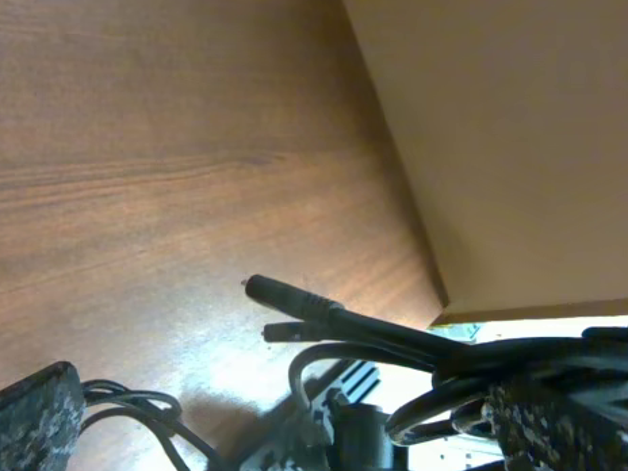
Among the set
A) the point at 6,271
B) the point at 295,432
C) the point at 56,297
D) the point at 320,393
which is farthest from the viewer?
the point at 320,393

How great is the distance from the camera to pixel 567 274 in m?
0.842

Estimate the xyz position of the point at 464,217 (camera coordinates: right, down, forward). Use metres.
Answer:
(0.315, -0.038, 0.931)

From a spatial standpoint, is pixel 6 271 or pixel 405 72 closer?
pixel 6 271

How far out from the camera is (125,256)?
0.454 metres

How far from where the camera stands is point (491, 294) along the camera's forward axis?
93.8 centimetres

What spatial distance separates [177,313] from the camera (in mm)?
484

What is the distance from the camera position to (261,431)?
53.1cm

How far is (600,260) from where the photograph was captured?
80.6 cm

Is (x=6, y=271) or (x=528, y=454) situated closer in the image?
(x=528, y=454)

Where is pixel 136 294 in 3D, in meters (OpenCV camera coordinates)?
(-0.186, 0.062, 0.452)

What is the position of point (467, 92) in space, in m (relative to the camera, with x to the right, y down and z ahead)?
(0.300, -0.279, 0.868)

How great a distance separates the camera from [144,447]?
16.63 inches

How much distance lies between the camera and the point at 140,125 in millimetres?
504

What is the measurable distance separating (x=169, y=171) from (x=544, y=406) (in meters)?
0.499

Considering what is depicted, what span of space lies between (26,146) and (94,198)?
0.076m

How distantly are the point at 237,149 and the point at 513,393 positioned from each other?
1.833ft

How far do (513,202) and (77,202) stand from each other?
0.762 m

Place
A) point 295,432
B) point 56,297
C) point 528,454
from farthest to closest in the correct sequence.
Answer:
point 295,432, point 56,297, point 528,454

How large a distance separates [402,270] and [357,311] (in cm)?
17.9

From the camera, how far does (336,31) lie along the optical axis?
0.898 m

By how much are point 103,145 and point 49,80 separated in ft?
0.265

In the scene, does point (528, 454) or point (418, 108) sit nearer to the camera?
point (528, 454)
